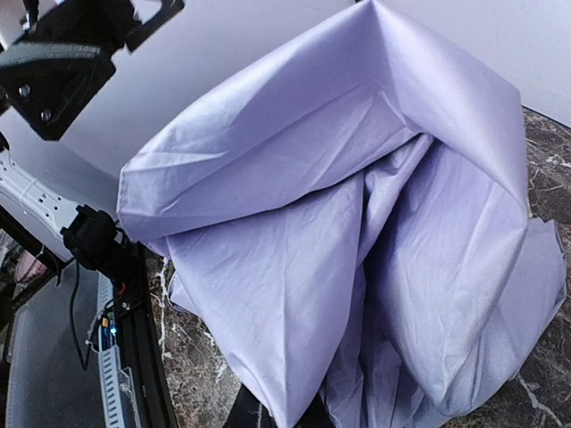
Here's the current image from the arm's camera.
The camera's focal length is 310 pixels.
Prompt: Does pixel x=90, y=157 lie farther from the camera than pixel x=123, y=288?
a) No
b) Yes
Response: b)

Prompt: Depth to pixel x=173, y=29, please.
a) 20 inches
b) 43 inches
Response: a)

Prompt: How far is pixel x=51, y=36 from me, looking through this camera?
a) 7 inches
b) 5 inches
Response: b)

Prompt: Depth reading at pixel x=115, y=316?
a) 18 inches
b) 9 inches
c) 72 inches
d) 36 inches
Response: a)

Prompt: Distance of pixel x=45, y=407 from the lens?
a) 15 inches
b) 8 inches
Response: a)

